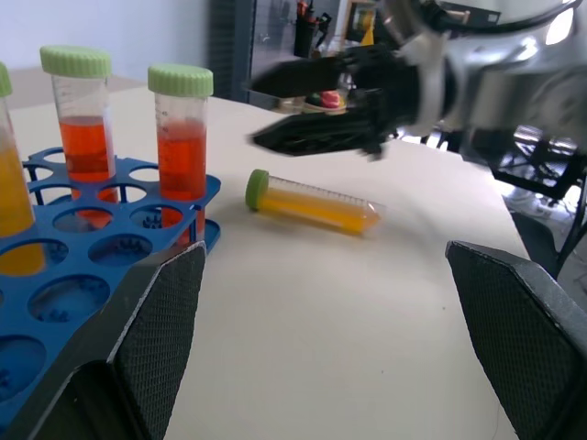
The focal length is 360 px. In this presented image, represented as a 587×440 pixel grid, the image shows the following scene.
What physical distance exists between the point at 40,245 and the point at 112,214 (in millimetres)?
39

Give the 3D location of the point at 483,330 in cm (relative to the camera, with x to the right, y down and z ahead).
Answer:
(4.4, 2.4, 8.1)

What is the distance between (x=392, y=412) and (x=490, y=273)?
0.389 ft

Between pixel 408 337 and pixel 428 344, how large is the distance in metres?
0.012

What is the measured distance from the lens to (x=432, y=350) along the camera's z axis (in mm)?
205

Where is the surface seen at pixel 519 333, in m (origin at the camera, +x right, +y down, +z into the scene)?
(0.044, 0.021, 0.069)

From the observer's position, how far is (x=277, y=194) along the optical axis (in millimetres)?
312

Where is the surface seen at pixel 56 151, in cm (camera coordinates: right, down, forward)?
(-16.9, -5.2, 25.5)

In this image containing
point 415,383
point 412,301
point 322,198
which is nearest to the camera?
point 415,383

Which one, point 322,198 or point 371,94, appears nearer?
point 371,94

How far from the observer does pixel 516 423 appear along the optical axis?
6.9cm

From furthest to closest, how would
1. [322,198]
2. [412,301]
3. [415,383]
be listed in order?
[322,198] → [412,301] → [415,383]

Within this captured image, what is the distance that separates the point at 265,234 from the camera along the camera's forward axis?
0.290 m

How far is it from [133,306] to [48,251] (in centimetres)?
15.8

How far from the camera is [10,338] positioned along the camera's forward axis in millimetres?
132

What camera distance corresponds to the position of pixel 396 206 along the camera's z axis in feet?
1.209

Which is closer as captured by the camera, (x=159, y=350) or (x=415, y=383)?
(x=159, y=350)

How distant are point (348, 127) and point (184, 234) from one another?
5.11 inches

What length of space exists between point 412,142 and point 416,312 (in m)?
0.432

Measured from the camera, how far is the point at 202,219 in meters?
0.242

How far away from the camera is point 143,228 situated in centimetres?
19.8

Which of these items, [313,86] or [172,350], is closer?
[172,350]

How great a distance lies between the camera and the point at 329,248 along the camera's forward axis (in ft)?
0.930
